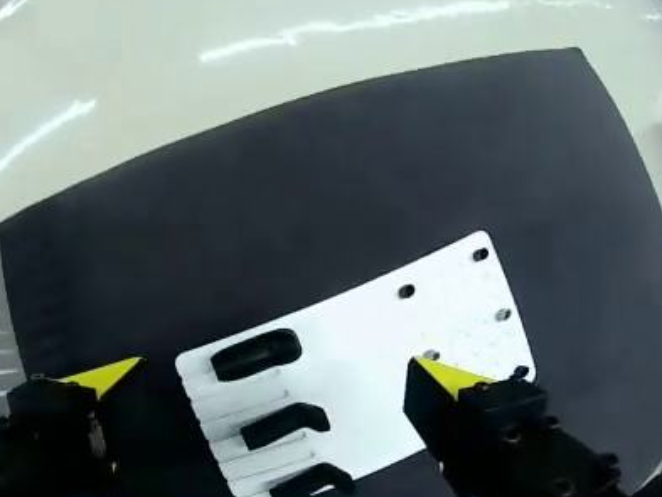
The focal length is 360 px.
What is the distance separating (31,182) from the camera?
0.924 ft

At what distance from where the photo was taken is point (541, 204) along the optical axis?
0.34 m

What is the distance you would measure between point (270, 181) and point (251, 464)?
0.806ft

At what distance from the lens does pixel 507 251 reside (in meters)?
0.32

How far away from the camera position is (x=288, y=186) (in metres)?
0.31

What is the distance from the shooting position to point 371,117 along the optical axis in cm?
33.1

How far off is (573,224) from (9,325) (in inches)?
24.18

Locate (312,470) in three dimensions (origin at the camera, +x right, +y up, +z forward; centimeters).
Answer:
(-1.0, -18.1, 24.9)

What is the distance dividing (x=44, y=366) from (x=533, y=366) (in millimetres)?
472

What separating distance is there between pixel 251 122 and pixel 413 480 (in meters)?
0.37

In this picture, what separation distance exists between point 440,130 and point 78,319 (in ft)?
1.30

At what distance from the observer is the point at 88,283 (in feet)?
0.89

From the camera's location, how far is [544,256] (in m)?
0.32

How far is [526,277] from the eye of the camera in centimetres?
31.6

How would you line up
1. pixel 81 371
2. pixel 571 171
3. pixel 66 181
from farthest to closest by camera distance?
pixel 571 171 → pixel 66 181 → pixel 81 371

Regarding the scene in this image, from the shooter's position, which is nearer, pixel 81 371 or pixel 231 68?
pixel 81 371

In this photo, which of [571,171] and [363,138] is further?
[571,171]

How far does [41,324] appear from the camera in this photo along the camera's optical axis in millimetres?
255

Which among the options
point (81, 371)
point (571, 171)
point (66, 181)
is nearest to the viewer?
point (81, 371)

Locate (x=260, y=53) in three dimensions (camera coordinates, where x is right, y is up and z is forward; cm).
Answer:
(-7.2, 21.2, 33.9)

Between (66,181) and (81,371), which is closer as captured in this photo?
(81,371)

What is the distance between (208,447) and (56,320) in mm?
185

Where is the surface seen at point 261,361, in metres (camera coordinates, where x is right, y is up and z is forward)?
(-0.049, -0.083, 0.248)
